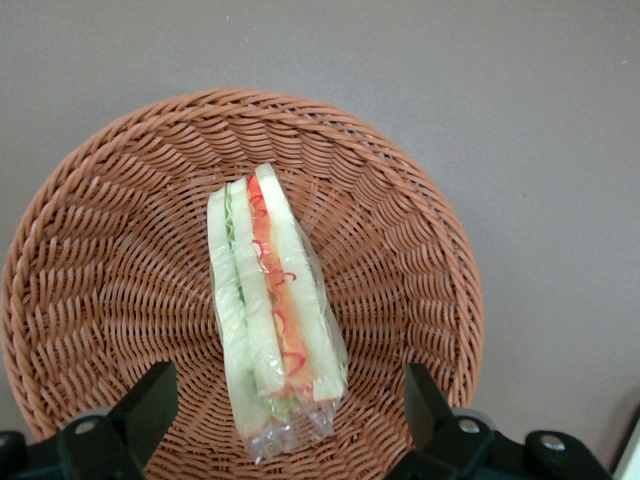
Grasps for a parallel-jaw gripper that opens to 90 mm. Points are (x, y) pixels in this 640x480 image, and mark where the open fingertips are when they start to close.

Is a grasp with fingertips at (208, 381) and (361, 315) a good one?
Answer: Yes

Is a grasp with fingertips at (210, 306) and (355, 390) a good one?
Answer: No

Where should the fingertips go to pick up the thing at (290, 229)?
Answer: [[207, 352], [340, 291]]

